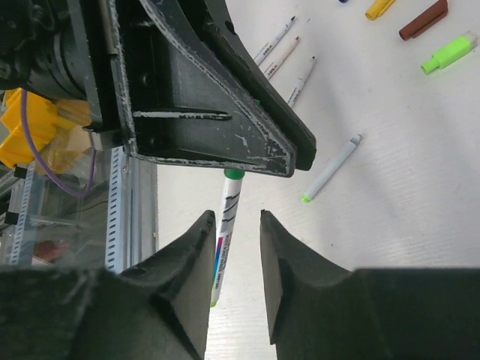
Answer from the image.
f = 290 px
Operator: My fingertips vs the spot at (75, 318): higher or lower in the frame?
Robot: Higher
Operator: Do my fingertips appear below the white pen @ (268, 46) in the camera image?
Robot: Yes
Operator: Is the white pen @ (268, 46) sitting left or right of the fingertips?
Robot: Right
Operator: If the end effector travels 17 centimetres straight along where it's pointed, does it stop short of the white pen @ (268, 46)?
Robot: Yes
